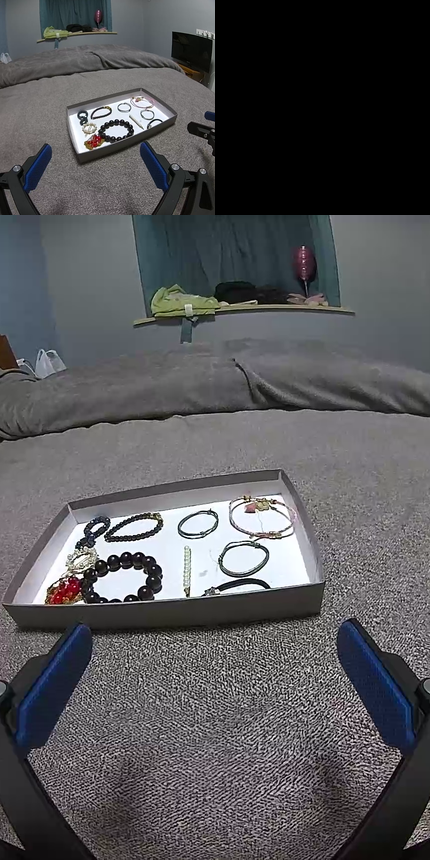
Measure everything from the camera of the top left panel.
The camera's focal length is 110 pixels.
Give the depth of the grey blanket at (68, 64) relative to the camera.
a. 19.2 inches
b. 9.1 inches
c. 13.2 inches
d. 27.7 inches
d

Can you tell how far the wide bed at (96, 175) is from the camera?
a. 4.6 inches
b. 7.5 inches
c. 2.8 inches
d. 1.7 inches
b

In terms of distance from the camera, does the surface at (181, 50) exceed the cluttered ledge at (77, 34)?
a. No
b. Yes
a

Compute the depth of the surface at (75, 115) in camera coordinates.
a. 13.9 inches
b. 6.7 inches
a

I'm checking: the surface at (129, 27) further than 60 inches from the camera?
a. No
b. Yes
b

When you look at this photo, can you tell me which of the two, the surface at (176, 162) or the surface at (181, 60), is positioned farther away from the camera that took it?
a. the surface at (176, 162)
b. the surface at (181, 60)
b

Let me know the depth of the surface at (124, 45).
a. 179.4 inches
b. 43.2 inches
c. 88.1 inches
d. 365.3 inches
c

